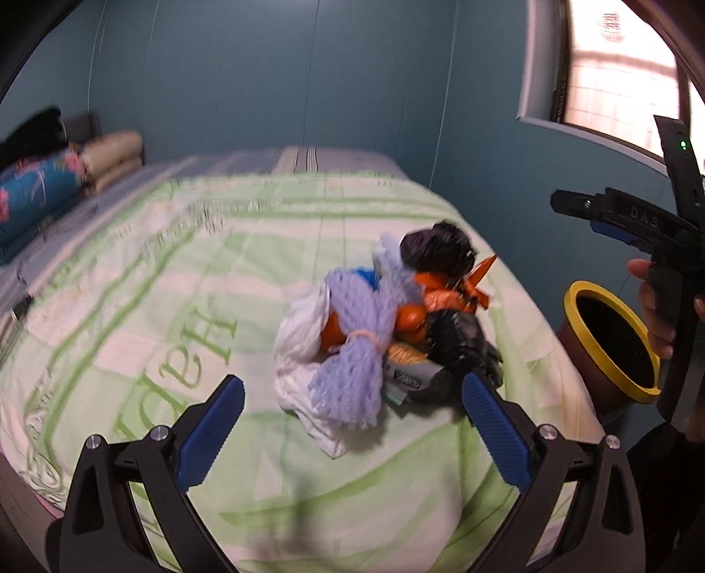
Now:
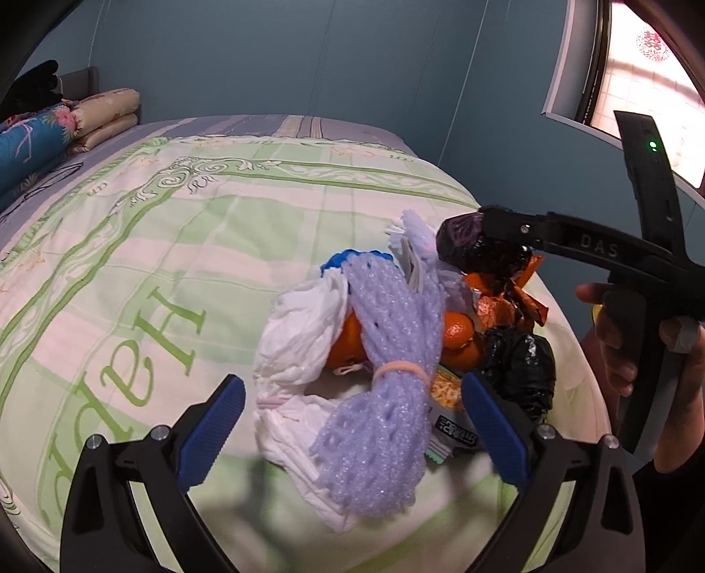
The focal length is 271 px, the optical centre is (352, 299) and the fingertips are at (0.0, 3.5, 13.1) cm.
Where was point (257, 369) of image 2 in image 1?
[277, 349]
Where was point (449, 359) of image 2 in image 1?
[411, 337]
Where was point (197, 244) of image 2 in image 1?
[223, 275]
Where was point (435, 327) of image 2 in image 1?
[385, 311]
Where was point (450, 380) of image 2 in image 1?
[402, 346]
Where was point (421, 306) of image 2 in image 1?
[374, 299]
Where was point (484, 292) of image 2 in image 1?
[433, 286]
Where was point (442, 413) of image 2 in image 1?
[396, 367]
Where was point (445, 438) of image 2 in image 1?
[401, 385]
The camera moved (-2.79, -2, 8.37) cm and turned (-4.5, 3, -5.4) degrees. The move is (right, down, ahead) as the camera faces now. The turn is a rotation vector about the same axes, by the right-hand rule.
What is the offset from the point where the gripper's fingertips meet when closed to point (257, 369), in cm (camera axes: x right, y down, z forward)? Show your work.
In image 1: (277, 349)
Lens distortion: small
Corrected for the turn = (277, 349) rotated by (4.5, -3, 5.4) degrees = (259, 320)
Shift in y = 320 − 369 = -49 px
Pixels from centre = 320 − 299 = 21 px
Depth = (focal length × move down − pixels from centre × move ahead) / shift = (271 × (-2) − 21 × 8.37) / (-49) = (-542 − 175.77) / (-49) = -717.77 / (-49) = 14.6 cm
Right of the camera ≈ -5.5 cm
Down from the camera ≈ 4.1 cm
Offset = (right, down, depth) − fingertips = (-5.5, 4.1, 14.6) − (0.0, 3.5, 13.1) = (-5.5, 0.6, 1.5) cm
Between the fingers? no
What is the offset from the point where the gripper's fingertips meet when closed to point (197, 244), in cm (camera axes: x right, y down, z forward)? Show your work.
In image 1: (223, 275)
Lens distortion: too large to triangulate
Depth by eye ≈ 26.6 cm
Right of the camera ≈ -17.5 cm
Down from the camera ≈ -6.2 cm
Offset = (right, down, depth) − fingertips = (-17.5, -6.2, 26.6) − (0.0, 3.5, 13.1) = (-17.5, -9.7, 13.5) cm
Between the fingers? no
